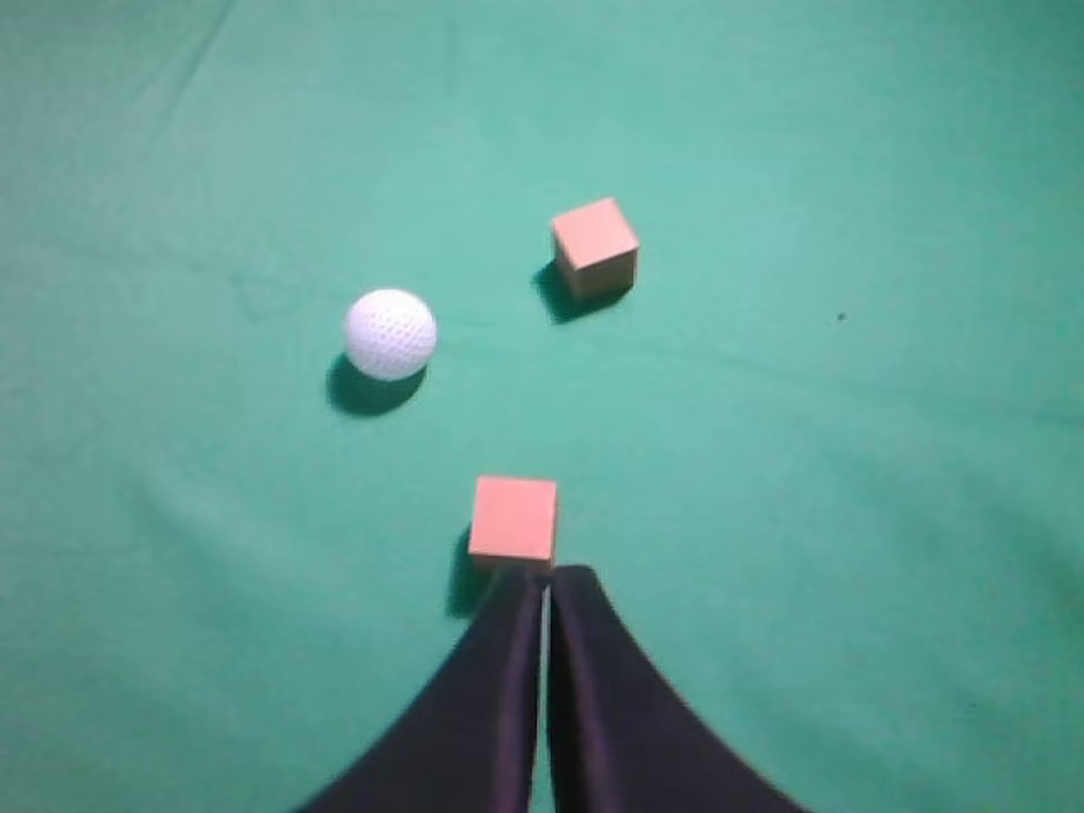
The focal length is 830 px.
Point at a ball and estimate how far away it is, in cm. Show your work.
Position in the image: (392, 331)
Edge pixels: (344, 335), (437, 335)
Size in the image = 437 - 344 = 93 px
Real size ≈ 3.9 cm
Distance = focal length * real size / size in the image = 830 * 3.9 / 93 = 34.8 cm
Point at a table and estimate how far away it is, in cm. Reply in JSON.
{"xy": [881, 507], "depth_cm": 33.8}
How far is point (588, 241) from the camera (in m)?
0.371
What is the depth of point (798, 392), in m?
0.364
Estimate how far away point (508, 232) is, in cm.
41.3
